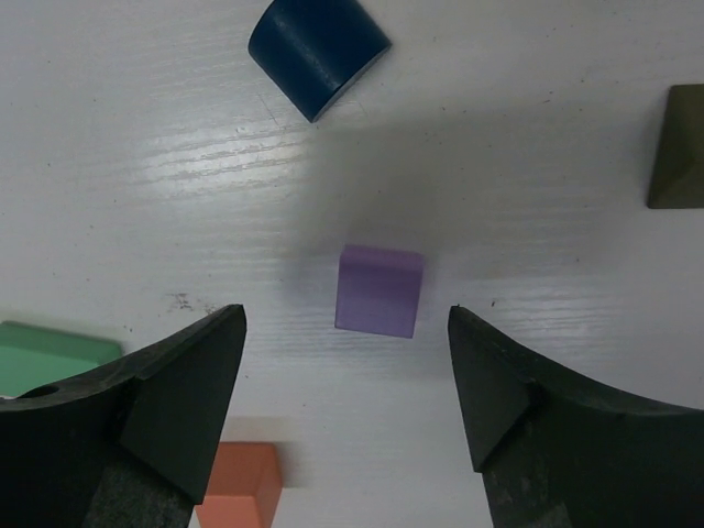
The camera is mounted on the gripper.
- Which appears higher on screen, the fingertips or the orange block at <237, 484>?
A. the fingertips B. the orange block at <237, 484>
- A
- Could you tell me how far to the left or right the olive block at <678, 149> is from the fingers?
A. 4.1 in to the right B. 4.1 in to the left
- A
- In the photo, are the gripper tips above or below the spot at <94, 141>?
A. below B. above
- A
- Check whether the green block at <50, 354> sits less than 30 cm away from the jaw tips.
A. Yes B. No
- A
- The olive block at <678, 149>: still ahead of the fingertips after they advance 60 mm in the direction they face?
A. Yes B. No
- B
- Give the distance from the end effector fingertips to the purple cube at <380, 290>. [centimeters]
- 1.5 cm
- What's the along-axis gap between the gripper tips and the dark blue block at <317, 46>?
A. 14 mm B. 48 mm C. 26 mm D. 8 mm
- B
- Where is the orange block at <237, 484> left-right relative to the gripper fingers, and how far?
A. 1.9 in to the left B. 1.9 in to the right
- A
